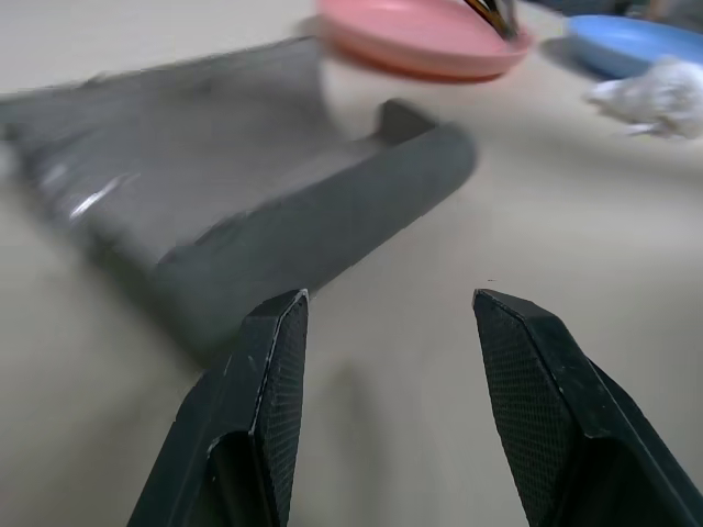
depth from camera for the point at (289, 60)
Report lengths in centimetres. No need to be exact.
21
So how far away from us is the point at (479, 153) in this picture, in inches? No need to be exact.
9
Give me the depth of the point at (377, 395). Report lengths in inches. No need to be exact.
5
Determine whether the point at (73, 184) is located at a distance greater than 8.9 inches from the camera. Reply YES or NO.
NO
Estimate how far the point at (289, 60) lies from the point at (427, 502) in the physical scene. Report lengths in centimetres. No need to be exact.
19
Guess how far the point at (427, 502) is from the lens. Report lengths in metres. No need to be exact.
0.10
